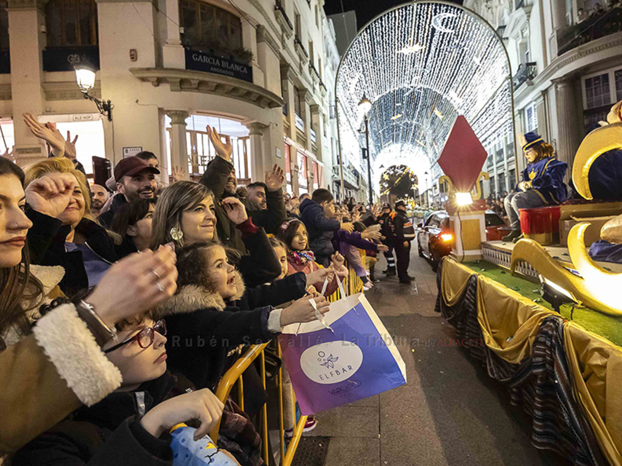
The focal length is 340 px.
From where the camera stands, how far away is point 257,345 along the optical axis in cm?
189

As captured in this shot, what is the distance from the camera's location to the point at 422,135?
139 feet

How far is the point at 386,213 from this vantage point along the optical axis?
9426 mm

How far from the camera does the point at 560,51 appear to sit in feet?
54.0

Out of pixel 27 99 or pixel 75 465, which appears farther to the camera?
pixel 27 99

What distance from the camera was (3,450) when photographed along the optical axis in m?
0.62

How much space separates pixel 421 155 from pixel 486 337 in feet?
178

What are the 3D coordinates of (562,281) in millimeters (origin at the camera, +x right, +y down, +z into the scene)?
(1803, 350, 2340)

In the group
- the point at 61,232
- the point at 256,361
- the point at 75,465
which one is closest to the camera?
the point at 75,465

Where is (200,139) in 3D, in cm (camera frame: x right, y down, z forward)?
(-437, -373, 1382)

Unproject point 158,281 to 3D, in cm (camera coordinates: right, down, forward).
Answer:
(-33, 11, 76)

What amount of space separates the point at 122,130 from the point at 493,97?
1208 centimetres

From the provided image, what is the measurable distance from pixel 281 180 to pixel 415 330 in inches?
115

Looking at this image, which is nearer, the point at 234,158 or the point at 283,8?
the point at 234,158

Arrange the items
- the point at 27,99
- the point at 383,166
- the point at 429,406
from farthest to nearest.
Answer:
the point at 383,166
the point at 27,99
the point at 429,406

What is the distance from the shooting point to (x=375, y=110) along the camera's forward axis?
24.9m

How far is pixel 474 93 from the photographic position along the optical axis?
11419 millimetres

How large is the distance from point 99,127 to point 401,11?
10.2 m

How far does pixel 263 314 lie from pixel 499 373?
2.50m

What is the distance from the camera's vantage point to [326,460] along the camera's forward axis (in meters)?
2.45

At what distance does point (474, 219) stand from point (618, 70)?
1698 cm

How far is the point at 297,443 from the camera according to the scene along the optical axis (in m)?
2.52

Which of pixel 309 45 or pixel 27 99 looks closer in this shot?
pixel 27 99
